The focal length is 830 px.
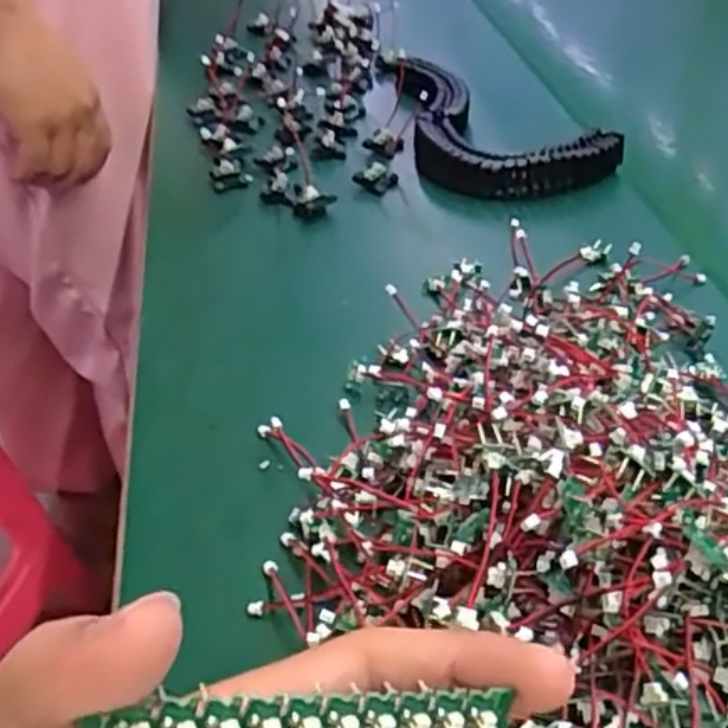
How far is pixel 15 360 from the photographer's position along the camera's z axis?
108.3 centimetres

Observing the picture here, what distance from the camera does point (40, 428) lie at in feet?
3.70

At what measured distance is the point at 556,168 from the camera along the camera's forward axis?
0.51 m

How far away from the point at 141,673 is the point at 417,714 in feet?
0.18

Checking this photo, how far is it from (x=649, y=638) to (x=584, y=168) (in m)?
0.33

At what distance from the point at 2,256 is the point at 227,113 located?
0.909ft

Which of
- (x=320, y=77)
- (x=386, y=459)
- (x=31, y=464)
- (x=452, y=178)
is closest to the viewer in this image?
(x=386, y=459)

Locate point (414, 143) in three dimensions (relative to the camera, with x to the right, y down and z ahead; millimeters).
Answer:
(34, -147, 557)

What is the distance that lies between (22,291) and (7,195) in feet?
1.18

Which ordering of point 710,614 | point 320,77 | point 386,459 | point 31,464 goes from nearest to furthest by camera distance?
point 710,614
point 386,459
point 320,77
point 31,464

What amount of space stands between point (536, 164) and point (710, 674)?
0.33 m

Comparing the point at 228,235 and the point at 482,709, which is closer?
the point at 482,709

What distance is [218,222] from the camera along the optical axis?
54.7 centimetres

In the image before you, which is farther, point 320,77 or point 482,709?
point 320,77

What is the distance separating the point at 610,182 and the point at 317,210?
185 mm

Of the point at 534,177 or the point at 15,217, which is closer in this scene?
the point at 534,177

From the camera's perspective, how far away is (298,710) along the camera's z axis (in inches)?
5.90

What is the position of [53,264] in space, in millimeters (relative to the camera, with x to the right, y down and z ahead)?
(-268, -86, 741)

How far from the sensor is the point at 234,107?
0.62 meters

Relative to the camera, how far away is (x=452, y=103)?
570 millimetres

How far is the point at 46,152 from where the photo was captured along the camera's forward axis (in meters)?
0.60

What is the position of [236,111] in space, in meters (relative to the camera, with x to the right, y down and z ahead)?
(-0.091, -0.183, 0.614)

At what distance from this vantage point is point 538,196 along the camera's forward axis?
0.51 m
